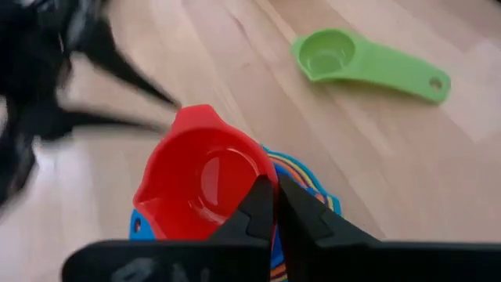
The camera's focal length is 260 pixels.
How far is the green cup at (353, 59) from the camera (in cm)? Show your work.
Actual size: about 12.7 cm
Edges: (291, 49), (448, 76)
Size in the image = sqrt((448 - 291)^2 + (76 - 49)^2) = 159 px
Depth = focal length * actual size / size in the image = 260 * 12.7 / 159 = 20.8 cm
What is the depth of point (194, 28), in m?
0.319
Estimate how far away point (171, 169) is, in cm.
12.2
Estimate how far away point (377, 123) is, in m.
0.211
